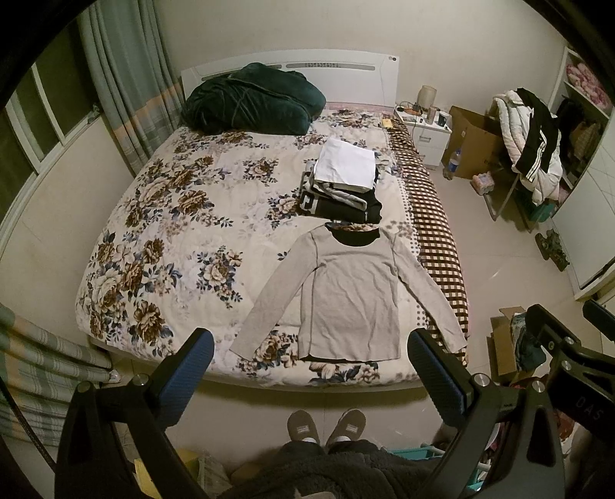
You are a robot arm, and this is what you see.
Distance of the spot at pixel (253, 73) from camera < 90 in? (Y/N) Y
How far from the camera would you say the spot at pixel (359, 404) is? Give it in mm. The spot at pixel (359, 404) sits about 907 mm away.
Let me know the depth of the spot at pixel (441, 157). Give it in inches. Approximately 63.5 in.
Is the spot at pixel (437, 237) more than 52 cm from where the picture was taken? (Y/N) Y
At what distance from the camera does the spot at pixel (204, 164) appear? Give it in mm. That's 1090 mm.
